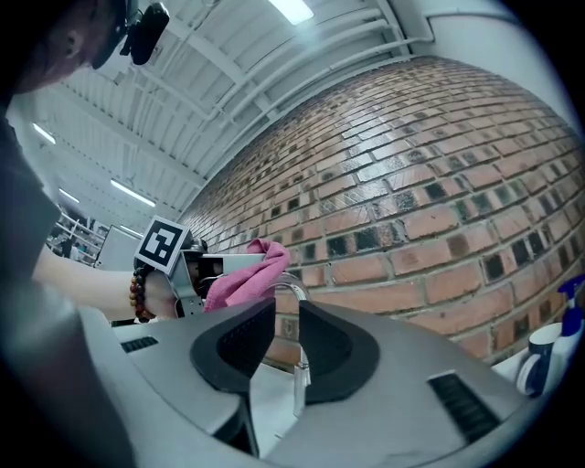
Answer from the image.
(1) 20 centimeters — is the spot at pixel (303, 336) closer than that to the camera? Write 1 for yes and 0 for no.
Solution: 1
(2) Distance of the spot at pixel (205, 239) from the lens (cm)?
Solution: About 85.3 centimeters
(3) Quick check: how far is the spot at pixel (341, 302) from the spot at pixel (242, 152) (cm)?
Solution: About 148.8 centimeters
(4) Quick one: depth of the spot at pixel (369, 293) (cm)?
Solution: About 22.8 centimeters
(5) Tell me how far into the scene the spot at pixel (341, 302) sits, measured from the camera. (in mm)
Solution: About 253 millimeters
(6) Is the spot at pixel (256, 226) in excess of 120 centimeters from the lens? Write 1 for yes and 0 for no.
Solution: 0
